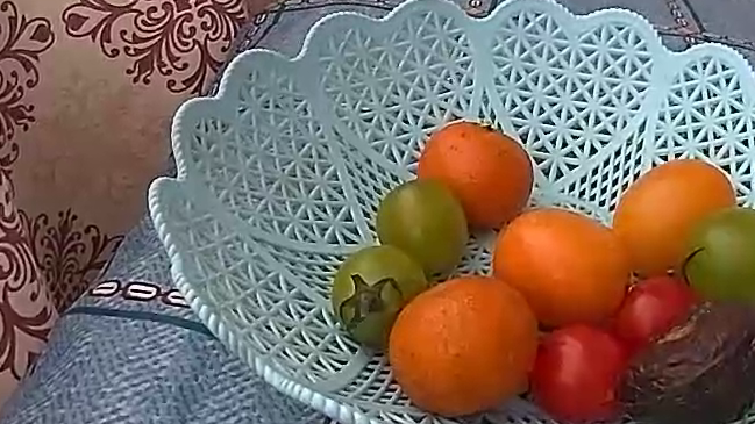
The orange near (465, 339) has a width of 0.038 m.
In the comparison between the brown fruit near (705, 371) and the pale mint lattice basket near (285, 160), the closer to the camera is the brown fruit.
